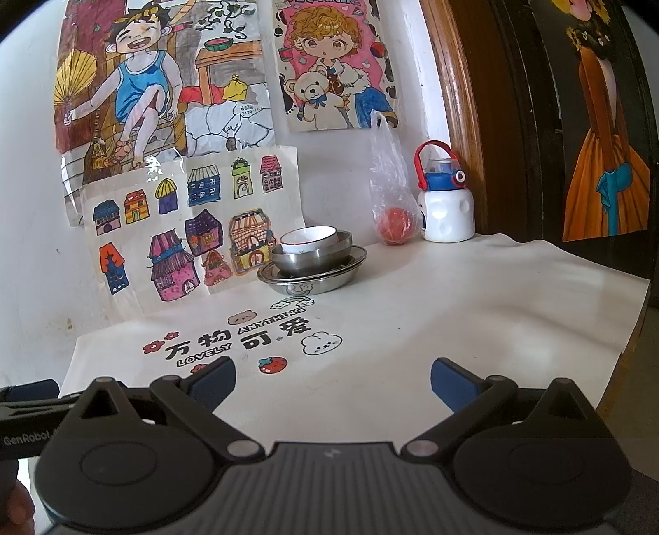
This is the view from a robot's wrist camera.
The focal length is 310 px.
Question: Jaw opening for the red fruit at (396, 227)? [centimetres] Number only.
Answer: 6.9

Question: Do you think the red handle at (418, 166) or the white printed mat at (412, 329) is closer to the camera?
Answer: white printed mat

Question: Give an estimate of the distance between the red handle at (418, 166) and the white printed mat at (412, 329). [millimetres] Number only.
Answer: 357

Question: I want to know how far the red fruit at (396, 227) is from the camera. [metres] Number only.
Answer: 0.548

